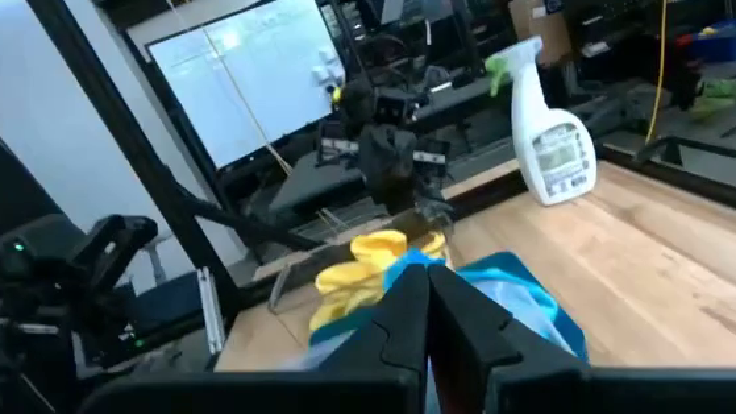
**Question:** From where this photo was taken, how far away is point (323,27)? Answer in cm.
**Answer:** 333.4

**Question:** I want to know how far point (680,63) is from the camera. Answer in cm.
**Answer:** 286.7

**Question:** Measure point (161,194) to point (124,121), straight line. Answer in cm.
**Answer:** 12.6

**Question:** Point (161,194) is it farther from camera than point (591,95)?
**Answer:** no

